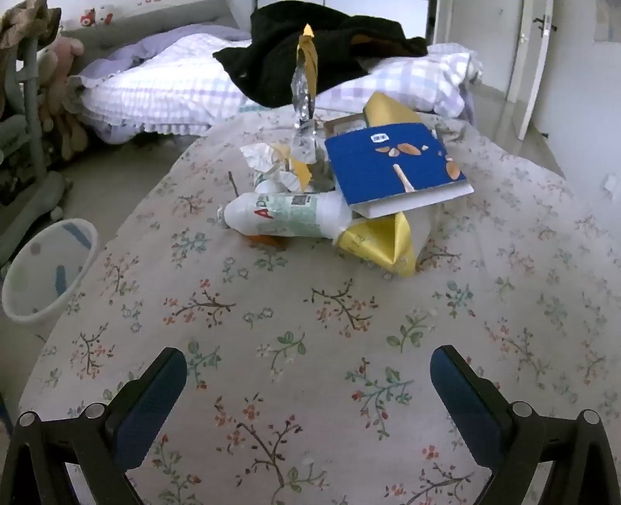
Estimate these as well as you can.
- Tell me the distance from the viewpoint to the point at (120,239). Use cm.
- Looks like 25.4 cm.
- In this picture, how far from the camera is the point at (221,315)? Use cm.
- Roughly 19.2 cm.
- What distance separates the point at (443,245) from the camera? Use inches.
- Maybe 9.9 in.
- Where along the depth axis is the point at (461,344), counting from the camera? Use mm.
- About 176 mm from the camera.
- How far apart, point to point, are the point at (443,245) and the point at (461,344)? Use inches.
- About 4.4 in, straight-line.
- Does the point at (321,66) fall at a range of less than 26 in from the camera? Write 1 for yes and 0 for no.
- 1
